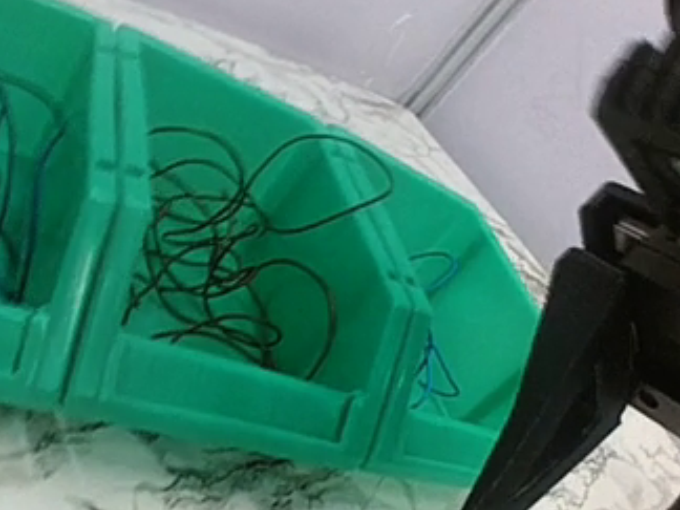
Work out which of pixel <275, 173> and pixel <454, 240> is closer to the camera.

Pixel <275, 173>.

how far is pixel <275, 173> from pixel <110, 223> in real life

About 164 mm.

is pixel <296, 303> more distant from the lens than pixel <490, 234>
True or false?

False.

Tell me if pixel <307, 28> is beyond 300 mm from the camera. True or false?

True.

